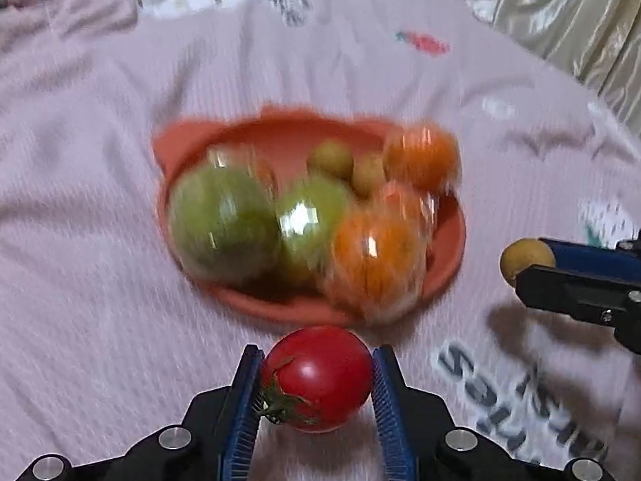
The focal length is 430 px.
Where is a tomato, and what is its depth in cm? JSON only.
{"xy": [317, 372], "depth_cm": 10.5}
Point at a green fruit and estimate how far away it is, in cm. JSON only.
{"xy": [221, 220], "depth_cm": 14.9}
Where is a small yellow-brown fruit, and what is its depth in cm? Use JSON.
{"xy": [528, 251], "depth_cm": 15.7}
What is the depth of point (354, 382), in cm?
10.7
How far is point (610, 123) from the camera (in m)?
0.408
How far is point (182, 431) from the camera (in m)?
0.080
